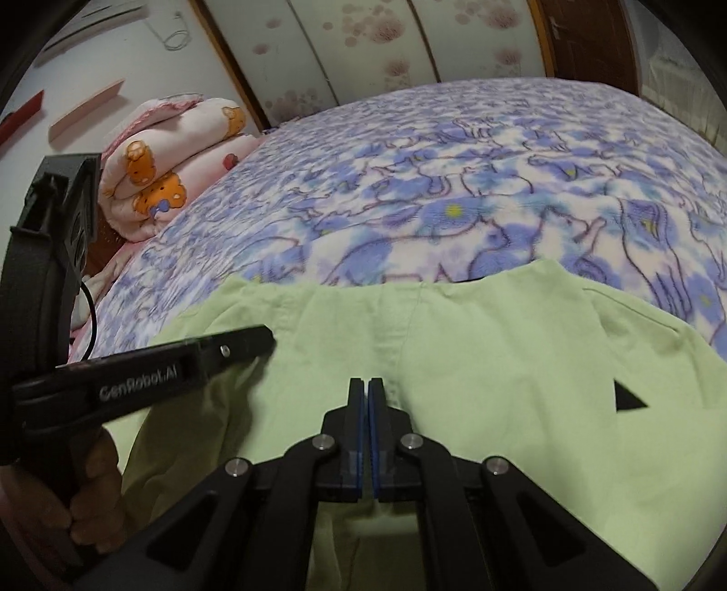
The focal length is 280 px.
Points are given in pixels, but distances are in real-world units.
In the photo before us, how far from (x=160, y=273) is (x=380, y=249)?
446 mm

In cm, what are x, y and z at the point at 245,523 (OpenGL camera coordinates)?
(-3.0, -5.2, -5.0)

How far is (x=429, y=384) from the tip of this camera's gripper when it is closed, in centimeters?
3.0

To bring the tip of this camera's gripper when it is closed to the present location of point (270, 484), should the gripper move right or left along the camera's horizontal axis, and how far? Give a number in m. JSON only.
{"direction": "left", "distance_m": 0.026}

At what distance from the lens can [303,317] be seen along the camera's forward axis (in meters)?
0.176

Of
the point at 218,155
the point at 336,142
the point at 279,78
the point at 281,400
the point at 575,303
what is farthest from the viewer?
the point at 279,78

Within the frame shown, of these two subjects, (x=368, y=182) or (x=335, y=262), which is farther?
(x=368, y=182)

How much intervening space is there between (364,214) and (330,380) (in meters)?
0.170

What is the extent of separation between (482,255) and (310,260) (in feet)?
0.451

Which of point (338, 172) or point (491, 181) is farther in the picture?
point (338, 172)

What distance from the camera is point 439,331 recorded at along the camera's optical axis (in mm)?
134

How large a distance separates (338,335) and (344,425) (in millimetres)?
75

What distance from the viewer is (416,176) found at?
10.66 inches

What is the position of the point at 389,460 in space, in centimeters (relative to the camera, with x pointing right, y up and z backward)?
(0.7, -4.3, -7.2)

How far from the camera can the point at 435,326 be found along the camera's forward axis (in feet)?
0.451

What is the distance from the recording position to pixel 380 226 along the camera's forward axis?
0.746 ft

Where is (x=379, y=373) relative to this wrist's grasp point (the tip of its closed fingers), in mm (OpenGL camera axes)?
(6, 7, -4)

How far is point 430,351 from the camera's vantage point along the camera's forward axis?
0.422 feet

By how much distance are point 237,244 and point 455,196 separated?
0.264 meters

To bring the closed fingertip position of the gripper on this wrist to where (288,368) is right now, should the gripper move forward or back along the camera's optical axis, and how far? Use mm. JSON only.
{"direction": "forward", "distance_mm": 24}

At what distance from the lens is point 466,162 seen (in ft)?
0.859

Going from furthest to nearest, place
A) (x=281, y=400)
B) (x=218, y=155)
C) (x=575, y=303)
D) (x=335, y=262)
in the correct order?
1. (x=218, y=155)
2. (x=335, y=262)
3. (x=281, y=400)
4. (x=575, y=303)

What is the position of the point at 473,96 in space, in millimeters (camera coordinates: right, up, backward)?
(295, 584, -544)

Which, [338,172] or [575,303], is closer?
[575,303]

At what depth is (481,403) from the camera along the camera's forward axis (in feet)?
0.337

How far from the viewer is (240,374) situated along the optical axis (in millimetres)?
149

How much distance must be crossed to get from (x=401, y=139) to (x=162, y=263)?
0.498m
